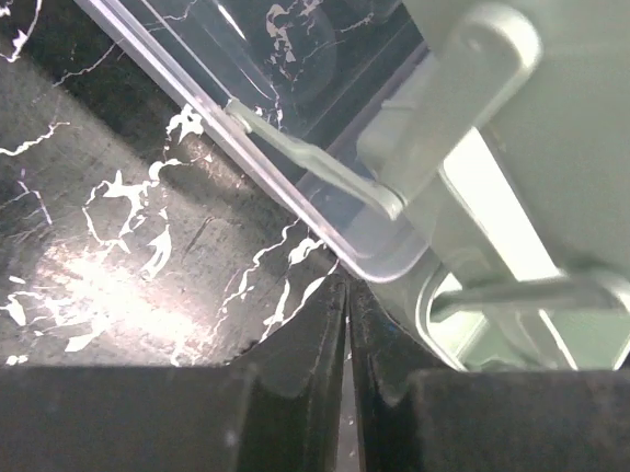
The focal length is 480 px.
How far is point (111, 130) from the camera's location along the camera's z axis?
0.781 ft

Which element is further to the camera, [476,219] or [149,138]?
[149,138]

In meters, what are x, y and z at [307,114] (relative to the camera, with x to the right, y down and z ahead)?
(-0.004, -0.073, 0.287)

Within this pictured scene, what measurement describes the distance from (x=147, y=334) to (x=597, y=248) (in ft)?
0.787

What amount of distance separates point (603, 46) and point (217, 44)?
22.4 cm

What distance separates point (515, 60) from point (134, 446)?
0.068 meters

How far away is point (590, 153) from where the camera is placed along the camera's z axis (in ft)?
0.256

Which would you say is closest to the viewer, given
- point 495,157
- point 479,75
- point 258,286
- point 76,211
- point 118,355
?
point 479,75

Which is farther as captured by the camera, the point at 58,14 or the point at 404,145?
the point at 58,14

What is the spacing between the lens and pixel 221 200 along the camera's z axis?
275 millimetres

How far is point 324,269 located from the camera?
1.060 feet

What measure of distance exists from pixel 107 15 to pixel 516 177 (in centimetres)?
20.8

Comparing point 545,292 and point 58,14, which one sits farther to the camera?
point 58,14

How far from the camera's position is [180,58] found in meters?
0.244

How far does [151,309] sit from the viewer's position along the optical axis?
0.271 metres

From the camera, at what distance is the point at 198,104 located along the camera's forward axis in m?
0.255

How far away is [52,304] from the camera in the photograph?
0.807 ft

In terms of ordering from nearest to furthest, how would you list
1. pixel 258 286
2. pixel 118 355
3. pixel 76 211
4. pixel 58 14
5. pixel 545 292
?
pixel 545 292, pixel 58 14, pixel 76 211, pixel 118 355, pixel 258 286

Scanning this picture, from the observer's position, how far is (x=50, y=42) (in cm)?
21.7

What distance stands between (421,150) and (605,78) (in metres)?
0.051

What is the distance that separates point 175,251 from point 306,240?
8.2 cm

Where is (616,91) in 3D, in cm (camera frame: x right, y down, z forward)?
(4.4, -2.1, 6.5)

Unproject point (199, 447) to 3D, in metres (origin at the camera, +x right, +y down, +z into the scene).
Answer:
(-0.008, 0.015, 0.034)
